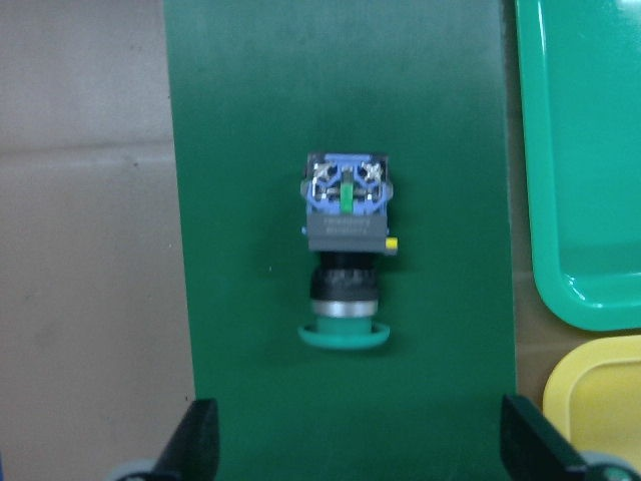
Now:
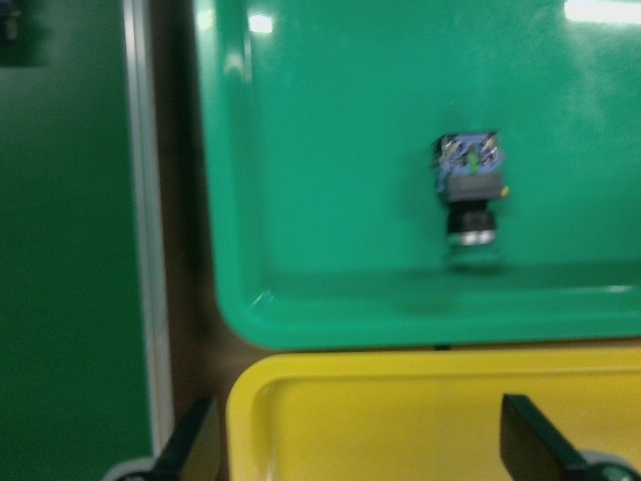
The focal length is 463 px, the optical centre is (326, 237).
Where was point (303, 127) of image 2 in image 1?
[603, 92]
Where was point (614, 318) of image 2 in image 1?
out of view
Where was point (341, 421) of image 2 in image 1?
out of view
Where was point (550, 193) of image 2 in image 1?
out of view
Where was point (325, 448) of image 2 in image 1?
[623, 440]
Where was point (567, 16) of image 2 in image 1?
out of view
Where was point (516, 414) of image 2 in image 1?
on the gripper
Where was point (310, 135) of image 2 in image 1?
[610, 100]
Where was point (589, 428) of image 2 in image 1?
out of view
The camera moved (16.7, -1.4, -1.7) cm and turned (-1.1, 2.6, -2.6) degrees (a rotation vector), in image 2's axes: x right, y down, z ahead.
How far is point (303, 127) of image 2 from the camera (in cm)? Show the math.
Match in image 1: (603, 92)
Lens distortion: small
With the camera's turn undone = (603, 92) rotated by (1.1, -2.6, 2.6) degrees = (583, 98)
Disparity in x = 583 - 303 = 280 px
Pixels from centre = 583 - 326 = 257 px
Depth = (focal length · move right - pixels from centre · move ahead) / disparity = (463 · 16.7 - 257 · (-1.7)) / 280 = (7732.1 - (-436.9)) / 280 = 8169 / 280 = 29.2 cm
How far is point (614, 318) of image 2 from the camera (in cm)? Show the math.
Match in image 1: out of view, so can't triangulate
Depth by eye ≈ 27.6 cm
